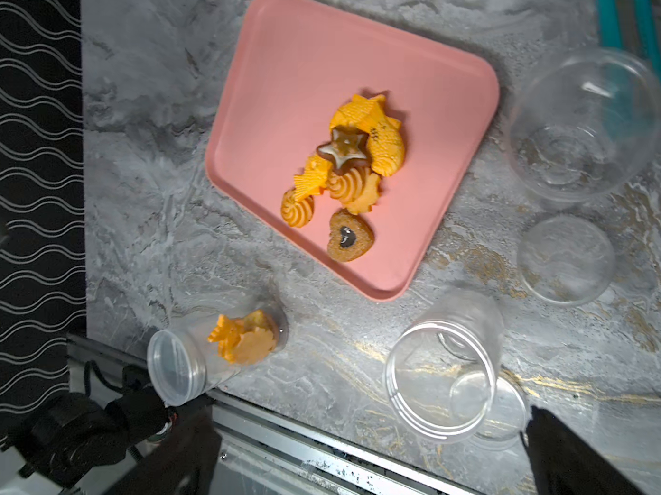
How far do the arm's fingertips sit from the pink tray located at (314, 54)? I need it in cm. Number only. 35.2
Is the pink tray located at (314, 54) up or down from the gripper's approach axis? up
